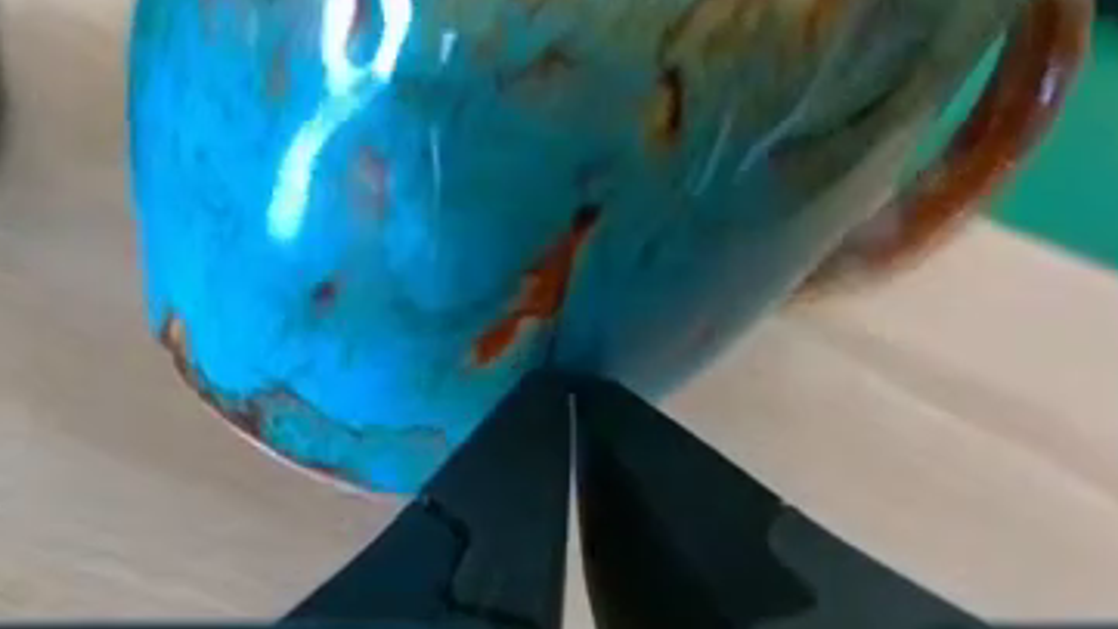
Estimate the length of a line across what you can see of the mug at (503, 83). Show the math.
Physical size ≈ 10.7 cm
Endpoints: (134, 83), (1066, 83)
Apparent size = 1066 - 134 = 932 px
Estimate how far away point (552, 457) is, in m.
0.083
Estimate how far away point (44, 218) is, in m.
0.182
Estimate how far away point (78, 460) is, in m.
0.155
